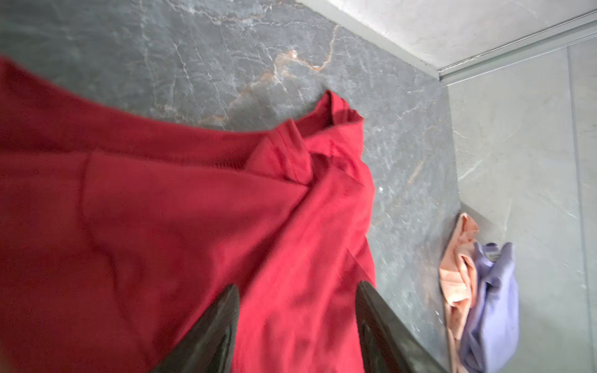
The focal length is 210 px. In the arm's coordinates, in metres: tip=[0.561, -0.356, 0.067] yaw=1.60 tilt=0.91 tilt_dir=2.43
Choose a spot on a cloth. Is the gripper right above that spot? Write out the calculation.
Cloth: pixel (148, 213)
Spot straight below the gripper: (262, 283)
Gap right in the picture ≈ -0.054 m
Gap up in the picture ≈ 0.037 m
Picture right, in the arm's axes = (cos(yaw), sin(yaw)) = (cos(1.60), sin(1.60)) = (-0.029, 1.000)
Picture up, in the arm's axes = (-sin(yaw), cos(yaw)) = (-1.000, -0.029)
Move = gap right × picture right + gap up × picture up = -0.054 × (-0.029, 1.000) + 0.037 × (-1.000, -0.029) = (-0.035, -0.055) m
Target = tip + move = (0.561, -0.356) + (-0.035, -0.055) = (0.526, -0.411) m
Length of the move = √((-0.035)² + (-0.055)²) = 0.065 m
Lined up (within 0.02 m)? 0.065 ≥ 0.02, so no
